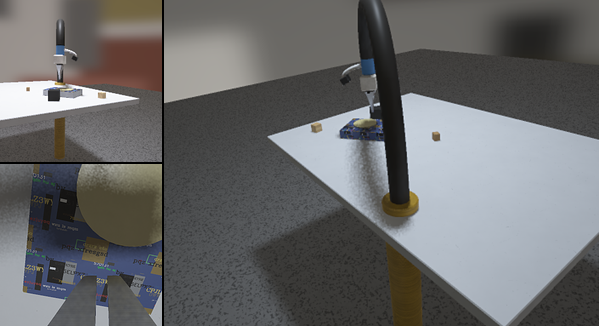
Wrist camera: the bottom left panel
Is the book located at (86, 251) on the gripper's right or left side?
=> left
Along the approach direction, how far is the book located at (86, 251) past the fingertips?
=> 5.5 cm
